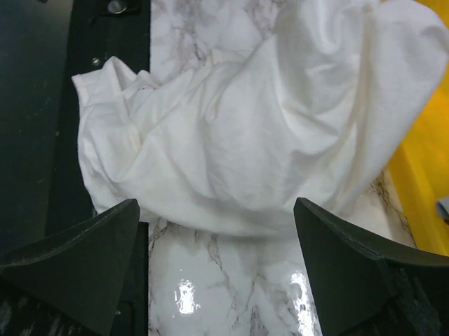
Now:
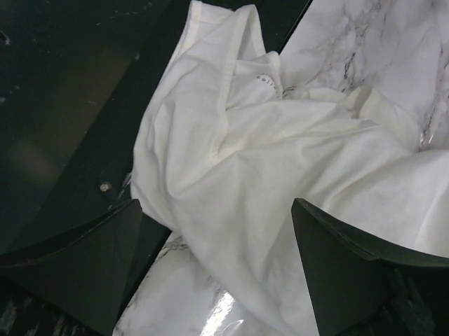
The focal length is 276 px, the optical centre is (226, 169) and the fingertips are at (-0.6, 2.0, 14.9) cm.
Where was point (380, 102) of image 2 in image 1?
[222, 54]
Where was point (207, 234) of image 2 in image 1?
[163, 196]
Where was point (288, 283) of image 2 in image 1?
[226, 180]
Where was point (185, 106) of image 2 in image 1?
[96, 128]
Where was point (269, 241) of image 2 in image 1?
[200, 166]
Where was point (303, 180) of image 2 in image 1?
[196, 115]
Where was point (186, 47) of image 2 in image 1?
[84, 103]
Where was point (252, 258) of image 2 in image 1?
[199, 188]
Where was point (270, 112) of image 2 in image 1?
[156, 99]
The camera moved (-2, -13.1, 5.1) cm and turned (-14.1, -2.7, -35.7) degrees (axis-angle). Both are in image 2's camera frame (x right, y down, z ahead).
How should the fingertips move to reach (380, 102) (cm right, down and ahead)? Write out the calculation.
Same point in image 1: (222, 54)
Lens distortion: small
Without the rotation = (222, 54) rotated by (14.1, 2.7, 35.7) degrees = (335, -5)
Shift in y = -5 - 102 = -107 px
Pixels from centre = -5 - 169 = -174 px
Depth = (focal length * move down - pixels from centre * move ahead) / shift = (276 * (-13.1) - (-174) * 5.1) / (-107) = (-3615.6 - (-887.4)) / (-107) = -2728.2 / (-107) = 25.5 cm
Right of the camera ≈ 14.4 cm
Down from the camera ≈ -6.3 cm
Offset = (right, down, depth) - fingertips = (14.4, -6.3, 25.5) - (-0.6, 2.0, 14.9) = (15.0, -8.3, 10.6) cm
Between the fingers? no
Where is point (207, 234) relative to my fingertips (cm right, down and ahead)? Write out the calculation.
Same point in image 1: (163, 196)
Lens distortion: small
Without the rotation = (163, 196) rotated by (14.1, 2.7, 35.7) degrees = (191, 93)
Shift in y = 93 - 234 = -141 px
Pixels from centre = 93 - 169 = -76 px
Depth = (focal length * move down - pixels from centre * move ahead) / shift = (276 * (-13.1) - (-76) * 5.1) / (-141) = (-3615.6 - (-387.6)) / (-141) = -3228 / (-141) = 22.9 cm
Right of the camera = (x - centre x) * depth / focal length = (207 - 226) * 22.9 / 276 = -1.6 cm
Down from the camera = (y - centre y) * depth / focal length = (234 - 169) * 22.9 / 276 = 5.4 cm
Offset = (right, down, depth) - fingertips = (-1.6, 5.4, 22.9) - (-0.6, 2.0, 14.9) = (-1.0, 3.4, 8.0) cm
Between the fingers? no
